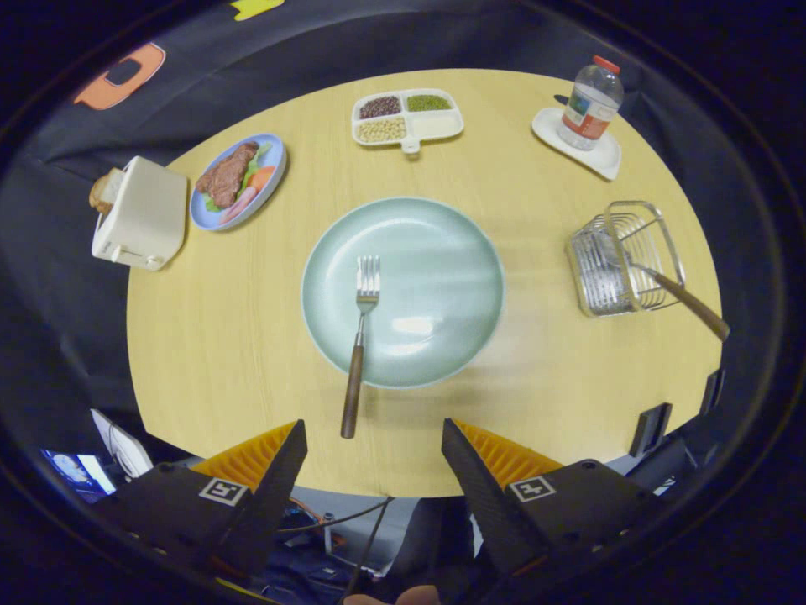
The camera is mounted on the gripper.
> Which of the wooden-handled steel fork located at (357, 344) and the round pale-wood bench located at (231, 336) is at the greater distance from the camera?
That's the round pale-wood bench.
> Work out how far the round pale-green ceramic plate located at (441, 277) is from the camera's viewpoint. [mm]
Maybe 265 millimetres.
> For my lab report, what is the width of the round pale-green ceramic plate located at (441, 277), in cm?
I'd say 20.6 centimetres.
